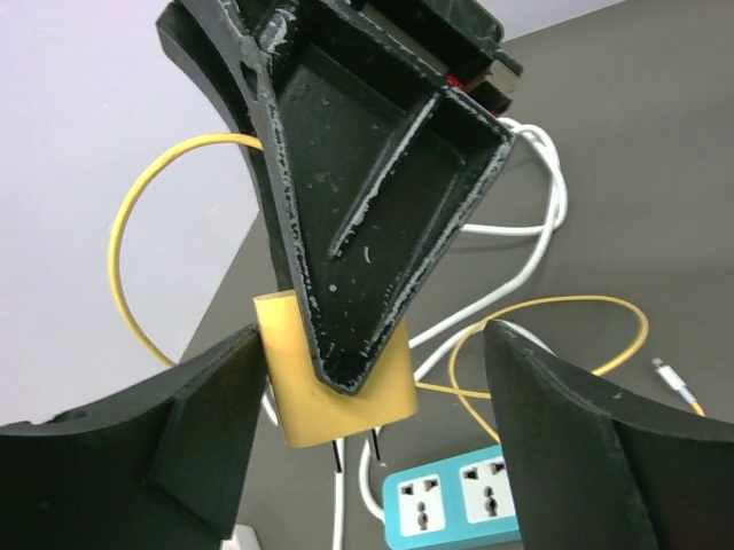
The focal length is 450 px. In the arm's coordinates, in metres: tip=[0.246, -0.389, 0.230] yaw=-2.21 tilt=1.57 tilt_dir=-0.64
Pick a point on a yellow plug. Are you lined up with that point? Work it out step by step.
Yellow plug: pixel (317, 415)
Going straight down, the gripper lands at: (574, 483)
Offset right in the image ~ -0.007 m
Offset up in the image ~ -0.033 m (measured in the arm's xy plane; from this camera angle, the point appears above the landing spot)
Image right, in the arm's axes = (cos(yaw), sin(yaw)) = (cos(-2.21), sin(-2.21)) = (-0.597, -0.803)
Image up, in the arm's axes = (-sin(yaw), cos(yaw)) = (0.803, -0.597)
Move = offset right * image right + offset up * image up = -0.007 * (-0.597, -0.803) + (-0.033) * (0.803, -0.597) = (-0.022, 0.025) m
Goal = tip + move = (0.246, -0.389) + (-0.022, 0.025) = (0.224, -0.364) m
Distance to move = sqrt((-0.022)**2 + 0.025**2) = 0.033 m
Lined up (within 0.02 m)? 0.033 >= 0.02, so no
